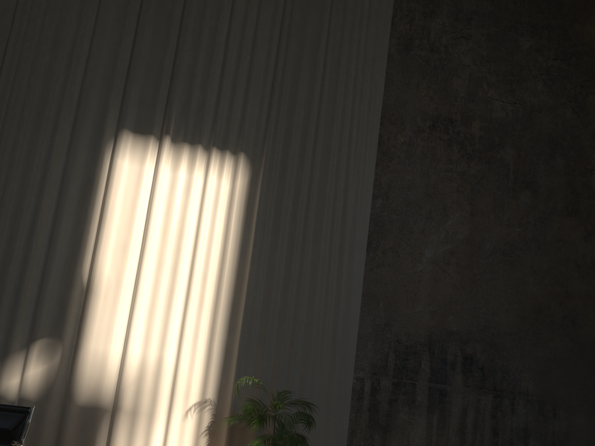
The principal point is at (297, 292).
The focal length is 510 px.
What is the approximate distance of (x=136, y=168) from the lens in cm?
681

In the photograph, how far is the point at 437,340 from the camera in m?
7.40

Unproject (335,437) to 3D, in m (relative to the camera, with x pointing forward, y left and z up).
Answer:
(6.80, -0.51, -1.94)

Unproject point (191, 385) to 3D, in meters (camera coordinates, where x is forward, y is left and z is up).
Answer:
(6.54, 1.36, -1.19)

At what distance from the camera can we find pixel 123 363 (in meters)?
6.38

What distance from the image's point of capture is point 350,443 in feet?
22.9

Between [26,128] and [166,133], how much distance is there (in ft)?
5.80

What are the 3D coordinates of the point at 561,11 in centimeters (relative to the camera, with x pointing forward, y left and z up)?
(856, -442, 470)

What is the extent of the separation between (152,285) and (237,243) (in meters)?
1.25

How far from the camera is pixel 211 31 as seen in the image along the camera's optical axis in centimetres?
724

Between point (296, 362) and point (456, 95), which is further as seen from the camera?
point (456, 95)

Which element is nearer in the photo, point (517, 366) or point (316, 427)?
point (316, 427)

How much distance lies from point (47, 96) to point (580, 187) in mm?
7982

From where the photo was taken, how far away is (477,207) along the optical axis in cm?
780

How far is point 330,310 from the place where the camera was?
23.0ft

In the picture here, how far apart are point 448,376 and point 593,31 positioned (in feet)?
21.1

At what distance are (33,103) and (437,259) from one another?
19.5 ft

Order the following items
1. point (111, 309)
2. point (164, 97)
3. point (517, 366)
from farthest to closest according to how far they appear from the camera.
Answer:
1. point (517, 366)
2. point (164, 97)
3. point (111, 309)

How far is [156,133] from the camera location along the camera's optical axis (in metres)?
6.91

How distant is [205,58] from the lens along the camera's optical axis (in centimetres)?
717

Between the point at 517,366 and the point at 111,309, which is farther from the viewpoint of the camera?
the point at 517,366

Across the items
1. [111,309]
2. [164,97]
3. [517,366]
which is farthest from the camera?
[517,366]

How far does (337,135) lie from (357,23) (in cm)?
180
